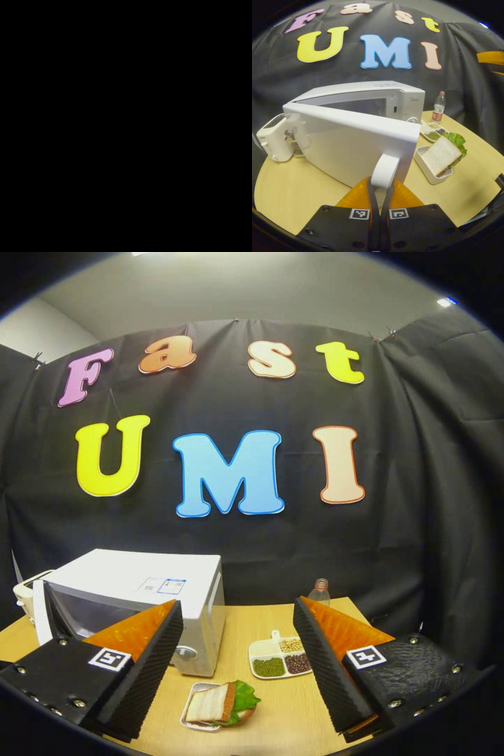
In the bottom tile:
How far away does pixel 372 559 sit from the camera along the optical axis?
72.9cm

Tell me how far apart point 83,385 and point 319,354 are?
3.187ft

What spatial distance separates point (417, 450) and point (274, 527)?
666 mm

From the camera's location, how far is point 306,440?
2.335ft

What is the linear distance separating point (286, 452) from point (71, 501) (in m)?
0.787

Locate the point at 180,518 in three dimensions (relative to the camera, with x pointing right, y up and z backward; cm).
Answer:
(-22.7, -5.4, -68.8)

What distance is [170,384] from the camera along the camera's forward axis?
0.645m

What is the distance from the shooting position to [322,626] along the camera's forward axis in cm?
10.2

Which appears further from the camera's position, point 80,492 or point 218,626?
point 80,492

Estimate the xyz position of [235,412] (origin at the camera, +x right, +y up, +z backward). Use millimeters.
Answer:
(-50, 343, -687)

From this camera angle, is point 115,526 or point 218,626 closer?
point 218,626

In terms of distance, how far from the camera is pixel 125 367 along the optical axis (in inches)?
23.96

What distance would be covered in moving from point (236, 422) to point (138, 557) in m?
0.554

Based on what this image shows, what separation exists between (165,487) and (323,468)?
52.1 cm

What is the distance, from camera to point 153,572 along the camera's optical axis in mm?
447

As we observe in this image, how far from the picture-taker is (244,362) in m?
0.677

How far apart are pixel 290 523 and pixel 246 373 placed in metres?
0.620

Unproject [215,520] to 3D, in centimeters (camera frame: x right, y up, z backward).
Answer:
(-11.5, -5.9, -69.7)

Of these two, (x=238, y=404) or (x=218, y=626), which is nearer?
(x=218, y=626)

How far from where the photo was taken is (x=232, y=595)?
2.312 ft

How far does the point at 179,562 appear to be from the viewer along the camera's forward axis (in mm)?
519
